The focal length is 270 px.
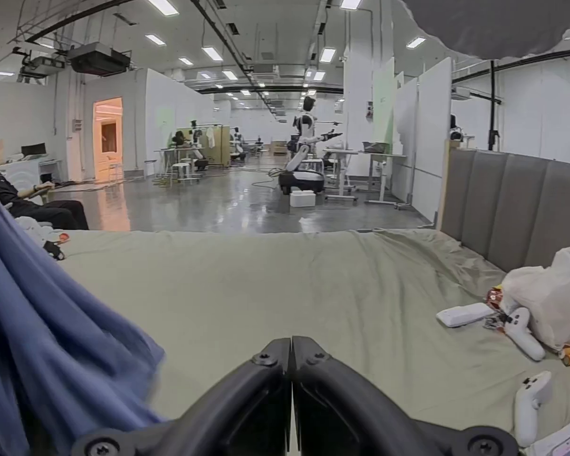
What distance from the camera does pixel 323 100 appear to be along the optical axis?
662.5cm

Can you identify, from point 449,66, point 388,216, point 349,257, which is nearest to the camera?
point 349,257

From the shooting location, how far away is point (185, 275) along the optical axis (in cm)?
68.8

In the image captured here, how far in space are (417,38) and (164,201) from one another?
23.324ft

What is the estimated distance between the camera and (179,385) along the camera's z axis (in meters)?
0.344

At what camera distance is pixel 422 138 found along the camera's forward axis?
2.822 metres

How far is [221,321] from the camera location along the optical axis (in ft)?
1.666

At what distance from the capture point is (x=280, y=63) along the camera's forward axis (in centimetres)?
717.4

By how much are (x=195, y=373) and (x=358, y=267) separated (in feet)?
1.677

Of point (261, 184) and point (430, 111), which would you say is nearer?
point (430, 111)

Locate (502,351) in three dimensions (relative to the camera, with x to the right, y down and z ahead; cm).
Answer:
(40.4, 23.5, 35.8)

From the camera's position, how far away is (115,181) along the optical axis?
594.8 centimetres

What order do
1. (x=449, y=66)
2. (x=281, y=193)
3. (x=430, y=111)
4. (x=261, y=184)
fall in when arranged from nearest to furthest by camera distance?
1. (x=449, y=66)
2. (x=430, y=111)
3. (x=281, y=193)
4. (x=261, y=184)

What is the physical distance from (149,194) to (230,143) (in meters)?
2.888

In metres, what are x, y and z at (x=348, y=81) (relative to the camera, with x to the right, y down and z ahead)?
(1.356, -3.200, 5.172)

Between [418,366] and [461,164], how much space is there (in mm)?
785

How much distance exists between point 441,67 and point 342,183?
213.4cm

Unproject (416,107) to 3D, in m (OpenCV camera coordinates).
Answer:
(1.650, -1.519, 2.904)

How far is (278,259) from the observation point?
31.29 inches

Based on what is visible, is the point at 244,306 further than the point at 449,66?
No

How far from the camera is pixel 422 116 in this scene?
9.045 feet

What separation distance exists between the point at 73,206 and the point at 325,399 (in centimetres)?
200.5

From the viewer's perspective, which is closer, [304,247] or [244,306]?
[244,306]
